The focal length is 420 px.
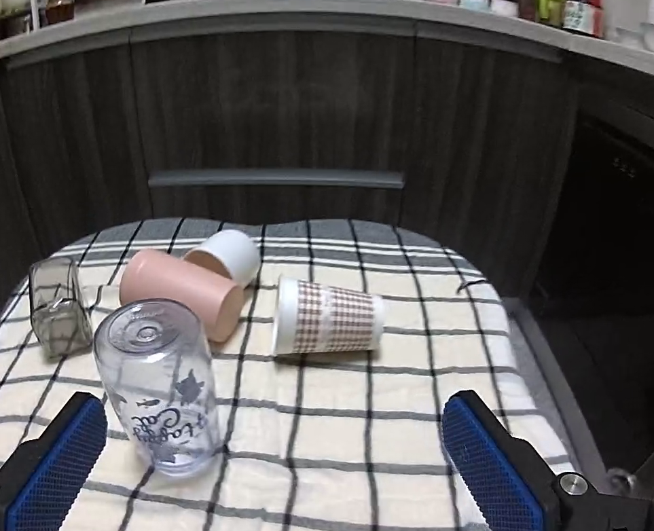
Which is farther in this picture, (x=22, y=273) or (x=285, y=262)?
(x=22, y=273)

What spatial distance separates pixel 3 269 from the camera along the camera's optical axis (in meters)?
0.826

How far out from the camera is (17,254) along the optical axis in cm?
89.0

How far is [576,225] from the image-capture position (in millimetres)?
851

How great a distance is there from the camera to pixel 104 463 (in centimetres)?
26.1

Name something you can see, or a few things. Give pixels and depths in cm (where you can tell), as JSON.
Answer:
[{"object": "pink cup", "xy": [180, 297]}, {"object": "grey glass tumbler", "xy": [56, 312]}, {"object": "white cup", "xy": [224, 257], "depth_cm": 40.6}, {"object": "checked paper cup", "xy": [325, 317], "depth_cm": 35.2}, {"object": "checked cloth", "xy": [337, 488], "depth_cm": 26.8}, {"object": "clear plastic cup", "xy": [160, 387]}]

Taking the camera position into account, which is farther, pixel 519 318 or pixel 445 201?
pixel 519 318

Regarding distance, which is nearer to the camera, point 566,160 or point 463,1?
point 566,160

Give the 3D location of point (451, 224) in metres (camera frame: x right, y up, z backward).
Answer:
(0.312, 0.102, -1.005)

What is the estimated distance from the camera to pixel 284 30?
0.745m

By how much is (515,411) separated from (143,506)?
313mm

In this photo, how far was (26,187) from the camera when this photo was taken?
891mm

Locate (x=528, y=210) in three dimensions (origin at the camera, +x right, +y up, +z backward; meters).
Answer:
(0.519, 0.142, -0.976)

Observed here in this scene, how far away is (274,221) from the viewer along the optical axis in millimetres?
978

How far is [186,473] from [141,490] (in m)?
0.037

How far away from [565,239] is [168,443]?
3.215 feet

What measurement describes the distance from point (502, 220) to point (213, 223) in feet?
2.405

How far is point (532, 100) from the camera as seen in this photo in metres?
0.825
